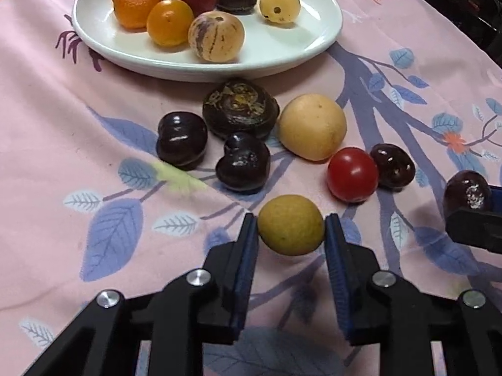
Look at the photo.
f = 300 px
### What's the actual width across the round yellow-brown fruit at (313, 126)? Tell me briefly.
Somewhere near 41 millimeters.

### Compute the depth of the white plate in camera coordinates. Tell me briefly.
Maybe 253 millimeters.

### Can you measure the round yellow-brown fruit at (313, 126) to the white plate at (271, 48)? Tell me briefly.
Just about 109 millimeters.

